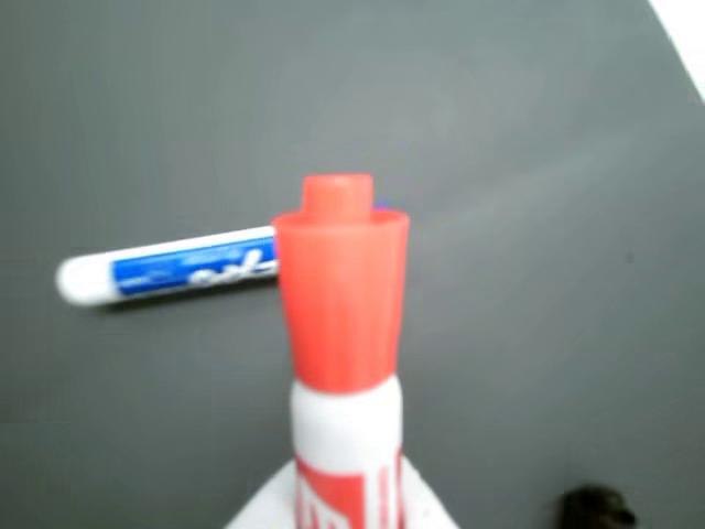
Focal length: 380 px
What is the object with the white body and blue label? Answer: A blue marker
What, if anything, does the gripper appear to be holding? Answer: The gripper appears to be holding a red-capped marker.
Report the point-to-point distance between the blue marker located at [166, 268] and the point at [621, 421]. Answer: ~163 millimetres.
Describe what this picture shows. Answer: A red-capped marker stands upright in the foreground, partly covering a white marker with a blue label that lies on a grey surface.
